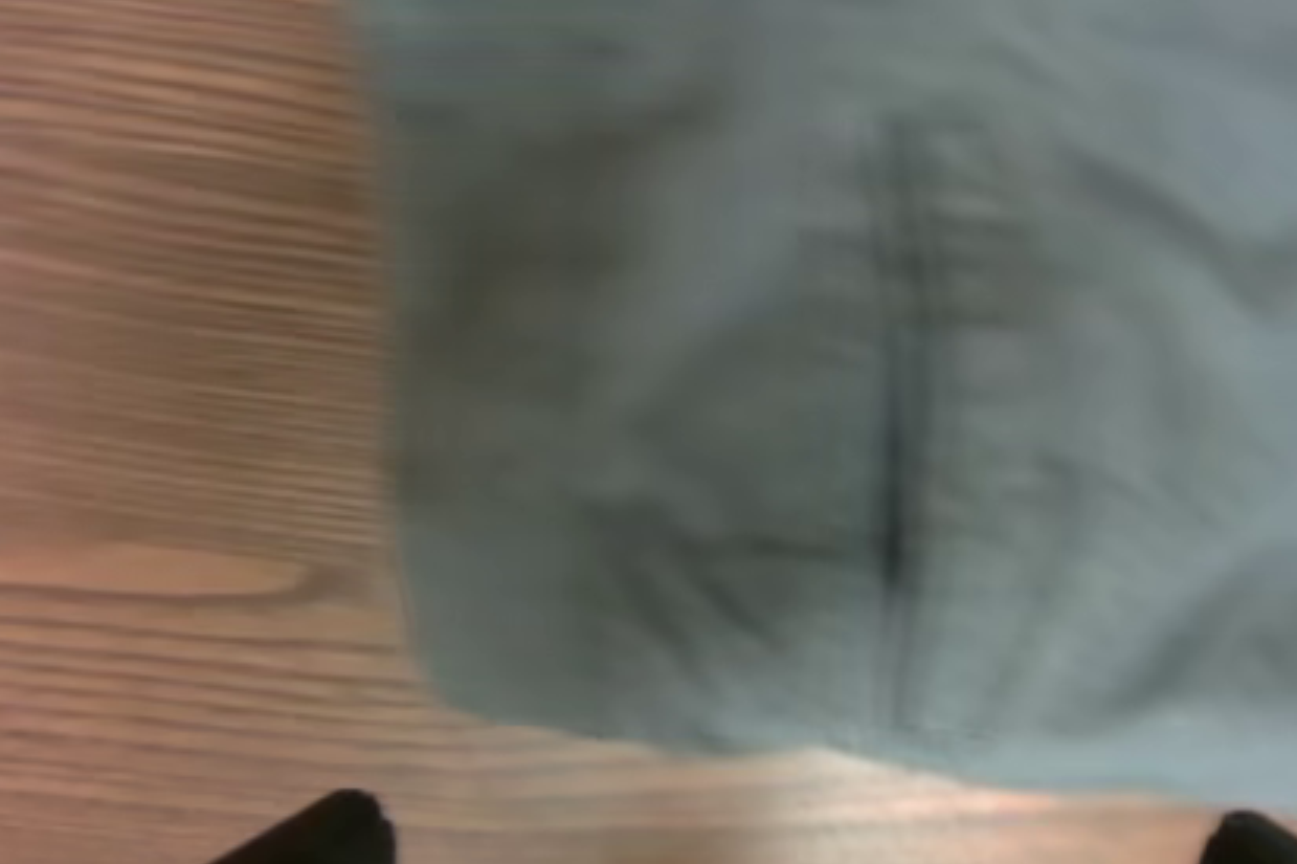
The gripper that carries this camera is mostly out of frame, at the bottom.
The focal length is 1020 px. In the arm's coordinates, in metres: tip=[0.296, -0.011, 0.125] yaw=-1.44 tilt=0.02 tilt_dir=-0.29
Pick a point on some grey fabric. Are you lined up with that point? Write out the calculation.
Grey fabric: pixel (1100, 318)
Spot straight below the gripper: (793, 378)
Error right in the picture ≈ 0.063 m
Error up in the picture ≈ 0.014 m
Picture right, in the arm's axes = (cos(yaw), sin(yaw)) = (cos(-1.44), sin(-1.44)) = (0.130, -0.991)
Picture up, in the arm's axes = (-sin(yaw), cos(yaw)) = (0.991, 0.130)
Move = error right × picture right + error up × picture up = 0.063 × (0.130, -0.991) + 0.014 × (0.991, 0.130) = (0.022, -0.061) m
Target = tip + move = (0.296, -0.011) + (0.022, -0.061) = (0.318, -0.072) m
Distance to move = √(0.022² + (-0.061)²) = 0.065 m
Lined up (within 0.02 m)? 0.065 ≥ 0.02, so no
